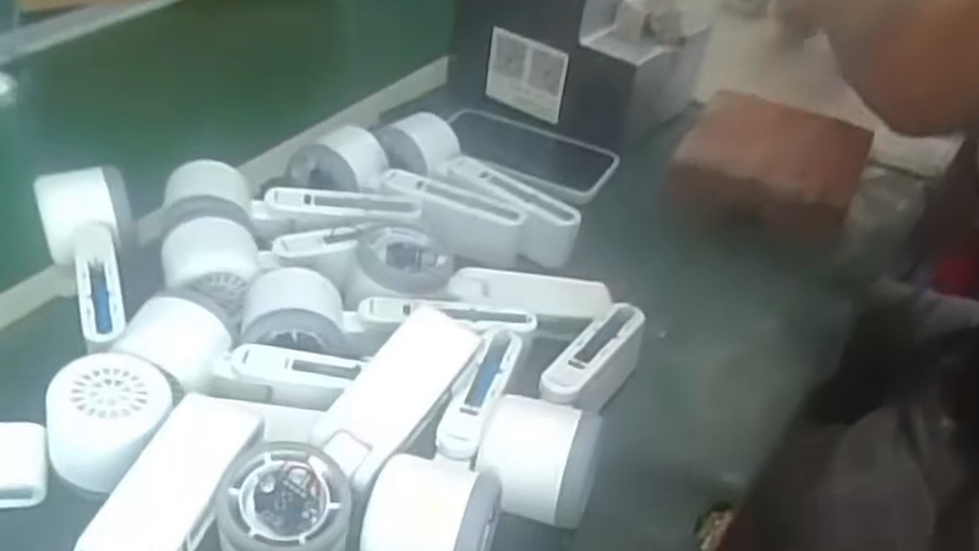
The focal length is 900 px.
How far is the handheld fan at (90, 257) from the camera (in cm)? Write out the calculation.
Edges: (70, 170), (108, 347)
True span ≈ 11.0 cm
Span in the image = √((108 - 70)² + (347 - 170)²) = 181 px
Depth = focal length · true span / span in the image = 900 · 11.0 / 181 = 54.7 cm
